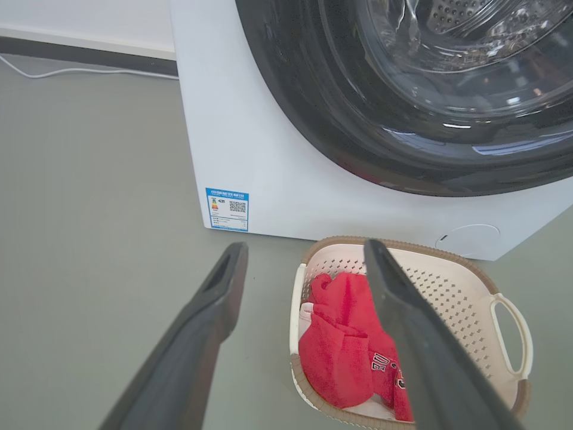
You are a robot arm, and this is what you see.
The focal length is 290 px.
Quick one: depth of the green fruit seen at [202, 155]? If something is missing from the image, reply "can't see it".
can't see it
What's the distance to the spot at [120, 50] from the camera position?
approx. 86.1 centimeters
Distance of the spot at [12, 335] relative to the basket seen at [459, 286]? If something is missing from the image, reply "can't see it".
approx. 65.0 centimeters
